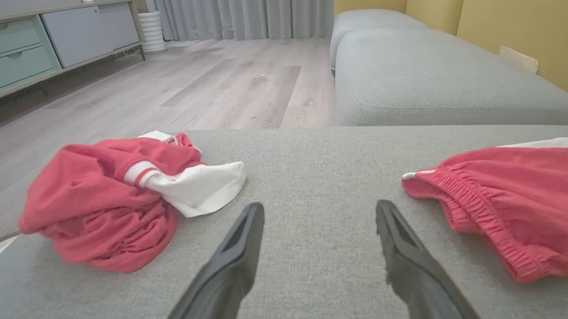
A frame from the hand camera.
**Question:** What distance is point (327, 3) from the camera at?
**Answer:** Roughly 3.45 meters

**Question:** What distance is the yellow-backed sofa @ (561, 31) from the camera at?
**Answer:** Roughly 0.71 meters

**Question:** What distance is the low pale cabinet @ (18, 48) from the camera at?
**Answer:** Roughly 1.75 meters

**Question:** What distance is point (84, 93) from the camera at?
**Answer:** Roughly 2.08 meters

